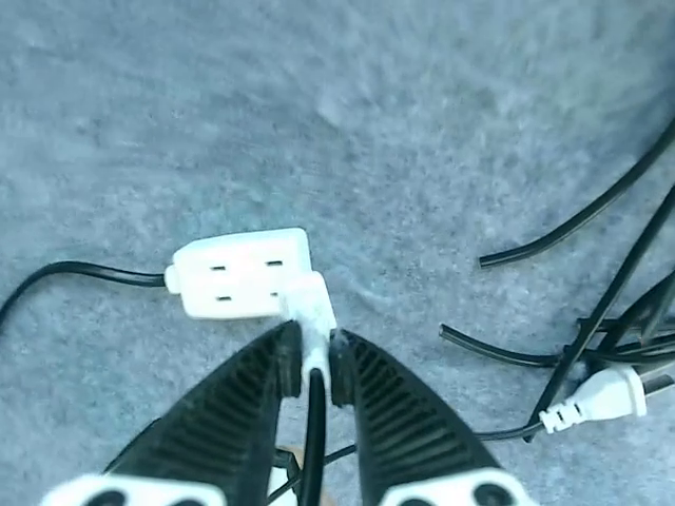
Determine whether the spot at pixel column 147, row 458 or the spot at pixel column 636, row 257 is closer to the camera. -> spot at pixel column 147, row 458
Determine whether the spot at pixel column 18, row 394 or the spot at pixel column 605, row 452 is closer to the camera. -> spot at pixel column 605, row 452
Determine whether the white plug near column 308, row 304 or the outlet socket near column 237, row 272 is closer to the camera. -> white plug
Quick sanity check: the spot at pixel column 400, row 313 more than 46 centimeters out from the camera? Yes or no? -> no
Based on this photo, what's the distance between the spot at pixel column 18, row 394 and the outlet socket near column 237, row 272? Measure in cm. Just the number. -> 14.7
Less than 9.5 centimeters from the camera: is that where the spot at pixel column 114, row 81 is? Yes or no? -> no
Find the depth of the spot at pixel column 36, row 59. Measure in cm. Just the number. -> 18.9
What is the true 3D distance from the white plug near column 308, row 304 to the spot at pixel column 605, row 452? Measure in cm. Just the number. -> 15.0
